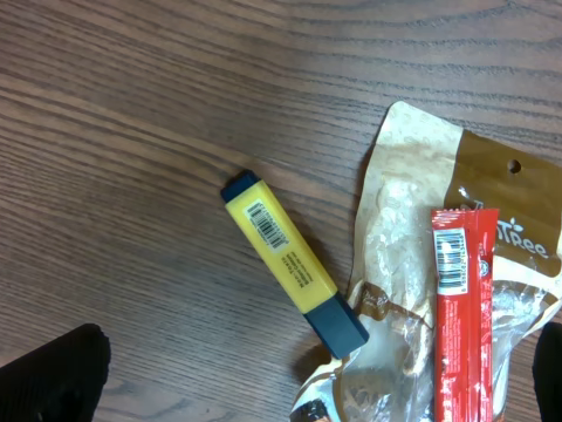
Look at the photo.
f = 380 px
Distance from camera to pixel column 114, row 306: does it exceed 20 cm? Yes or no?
Yes.
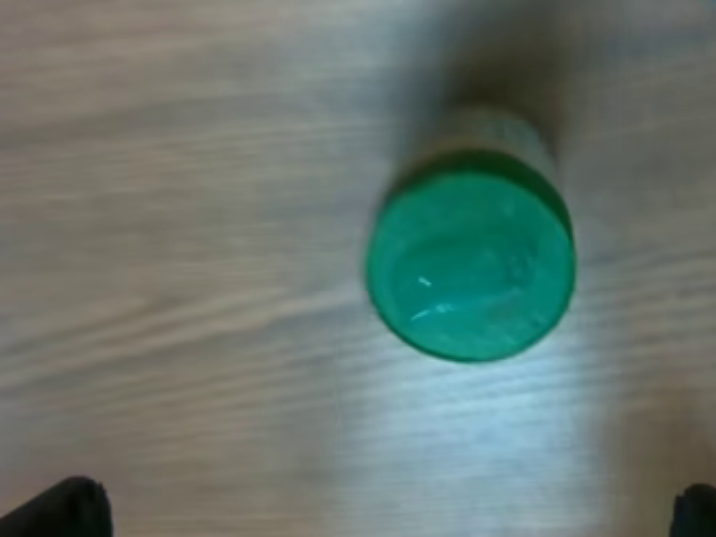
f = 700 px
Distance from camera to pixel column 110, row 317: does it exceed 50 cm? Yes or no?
No.
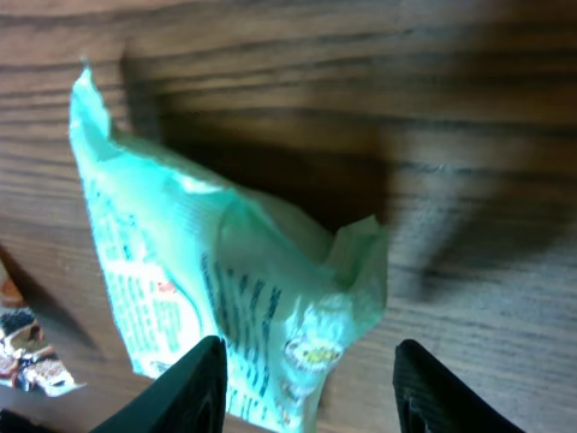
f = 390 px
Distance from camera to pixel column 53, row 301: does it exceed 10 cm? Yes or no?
Yes.
